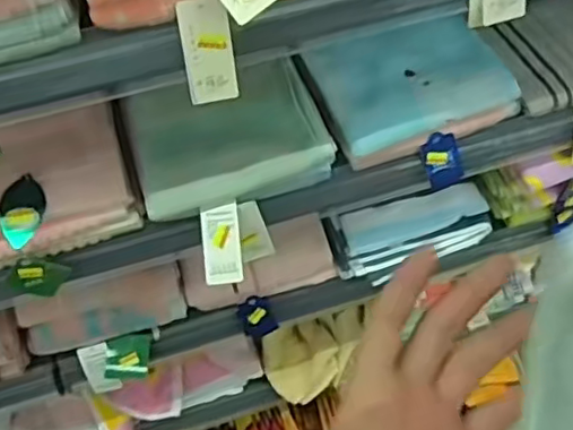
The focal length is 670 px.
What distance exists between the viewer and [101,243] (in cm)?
66.4

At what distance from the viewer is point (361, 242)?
33.42 inches

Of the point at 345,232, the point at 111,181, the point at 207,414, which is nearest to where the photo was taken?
the point at 111,181

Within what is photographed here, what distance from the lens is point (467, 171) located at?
73.0 centimetres

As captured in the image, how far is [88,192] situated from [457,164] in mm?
372

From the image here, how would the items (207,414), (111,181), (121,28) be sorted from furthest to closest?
1. (207,414)
2. (111,181)
3. (121,28)

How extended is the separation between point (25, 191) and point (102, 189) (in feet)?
0.217

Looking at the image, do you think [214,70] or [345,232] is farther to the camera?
[345,232]

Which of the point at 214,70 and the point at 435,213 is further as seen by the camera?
the point at 435,213

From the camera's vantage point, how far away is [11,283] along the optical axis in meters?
0.658

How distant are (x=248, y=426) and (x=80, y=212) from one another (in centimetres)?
80.2

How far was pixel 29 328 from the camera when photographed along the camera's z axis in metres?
0.846

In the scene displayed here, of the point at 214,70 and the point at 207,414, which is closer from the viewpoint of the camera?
the point at 214,70

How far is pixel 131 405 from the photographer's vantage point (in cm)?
108.9

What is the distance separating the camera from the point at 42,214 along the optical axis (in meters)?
0.610

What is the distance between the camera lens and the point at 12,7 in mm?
411

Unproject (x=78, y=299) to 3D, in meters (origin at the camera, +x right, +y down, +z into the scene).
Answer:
(-0.248, 0.097, 0.817)

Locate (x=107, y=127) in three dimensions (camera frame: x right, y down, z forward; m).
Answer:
(-0.169, -0.084, 0.625)

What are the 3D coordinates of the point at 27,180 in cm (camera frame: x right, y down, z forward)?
(-23.2, -3.2, 60.0)

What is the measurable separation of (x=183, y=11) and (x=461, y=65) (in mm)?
346

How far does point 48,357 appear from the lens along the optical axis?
0.871 m

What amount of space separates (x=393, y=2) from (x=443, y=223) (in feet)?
1.012

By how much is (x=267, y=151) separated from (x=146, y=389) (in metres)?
0.596
